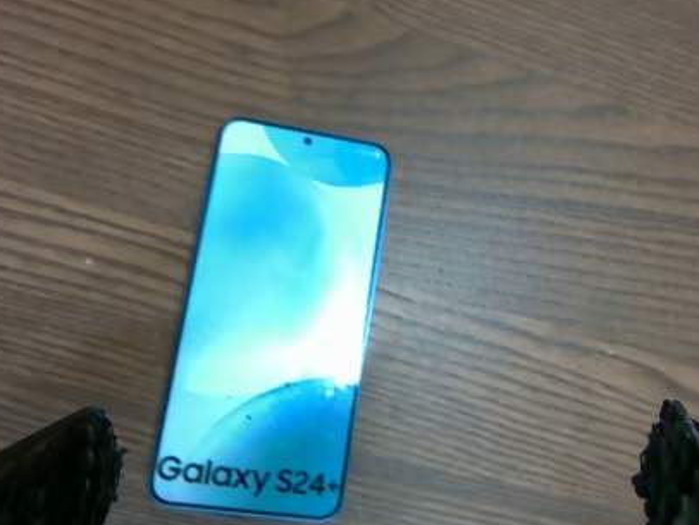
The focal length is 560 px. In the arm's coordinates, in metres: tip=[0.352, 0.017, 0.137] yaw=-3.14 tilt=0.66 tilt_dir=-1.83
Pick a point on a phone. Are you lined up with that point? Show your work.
Phone: pixel (253, 443)
Where the gripper would land if lowered straight down: (322, 384)
Error right in the image ~ -0.026 m
Error up in the image ~ -0.023 m
Image right, in the arm's axes = (cos(yaw), sin(yaw)) = (cos(-3.14), sin(-3.14)) = (-1.000, -0.002)
Image up, in the arm's axes = (-sin(yaw), cos(yaw)) = (0.002, -1.000)
Move = error right * image right + error up * image up = -0.026 * (-1.000, -0.002) + (-0.023) * (0.002, -1.000) = (0.026, 0.023) m
New position = tip + move = (0.352, 0.017) + (0.026, 0.023) = (0.378, 0.040) m
Length of the move = sqrt(0.026**2 + 0.023**2) = 0.035 m
Lined up (within 0.02 m)? 0.035 >= 0.02, so no
